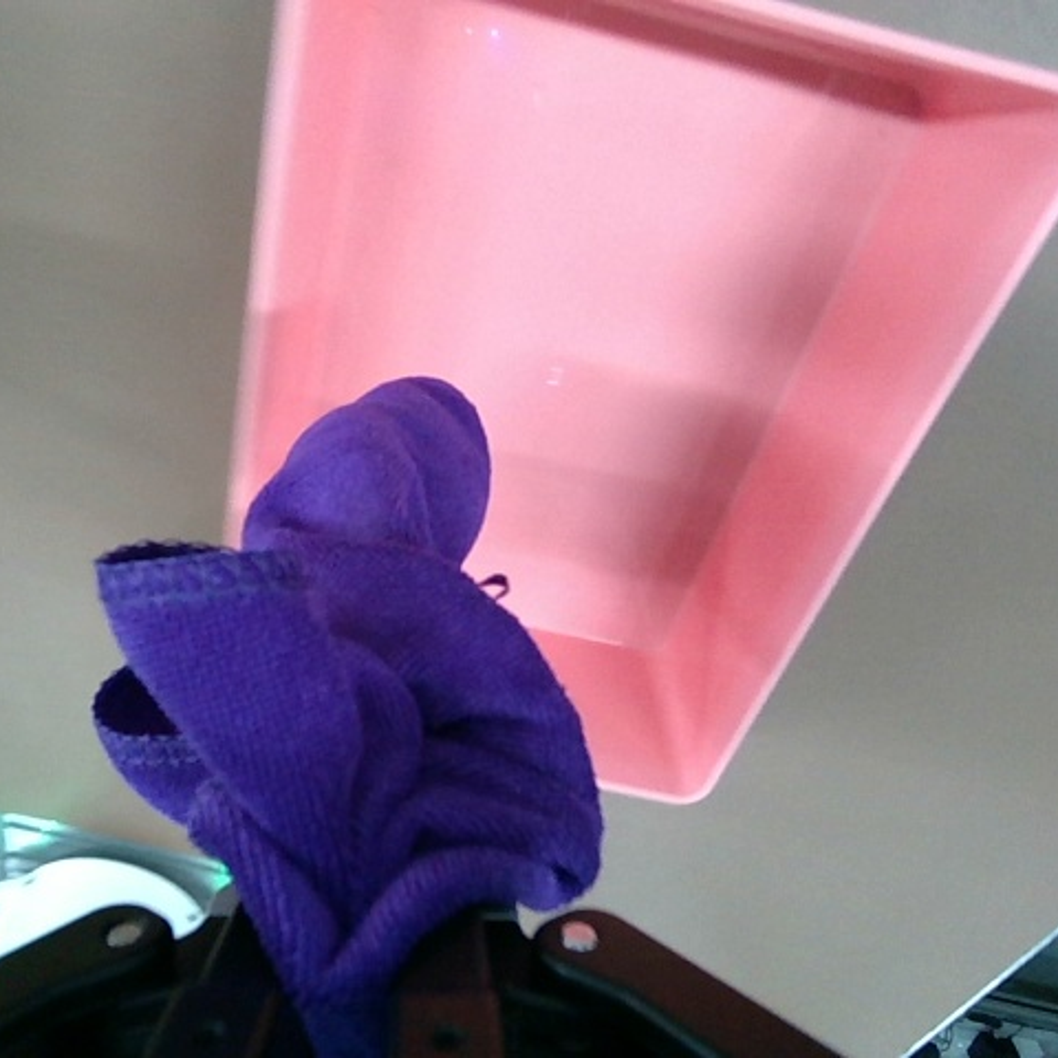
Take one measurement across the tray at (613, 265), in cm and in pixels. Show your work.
Physical size ≈ 25.0 cm
Edges: (270, 84), (903, 469)
Size in the image = √((903 − 270)² + (469 − 84)²) = 741 px
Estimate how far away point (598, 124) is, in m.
0.340
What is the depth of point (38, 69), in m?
0.344
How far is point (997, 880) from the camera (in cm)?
56.8
